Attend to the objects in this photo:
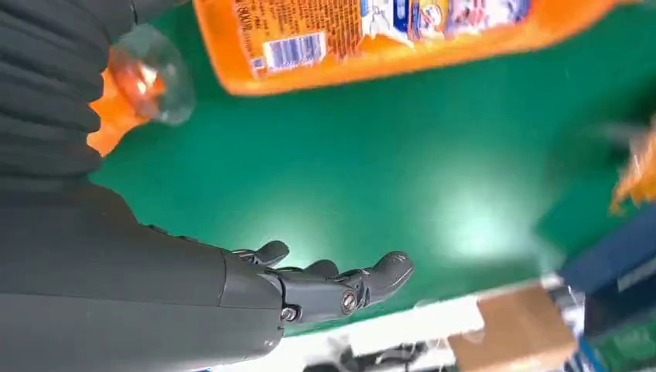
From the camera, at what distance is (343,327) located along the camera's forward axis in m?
0.670

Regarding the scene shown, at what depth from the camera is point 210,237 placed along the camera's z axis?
39.3 cm

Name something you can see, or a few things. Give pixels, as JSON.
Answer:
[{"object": "bottle", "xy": [372, 39]}]

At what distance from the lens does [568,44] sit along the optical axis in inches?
10.65

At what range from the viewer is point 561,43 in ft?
0.882

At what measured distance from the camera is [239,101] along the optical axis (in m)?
0.267
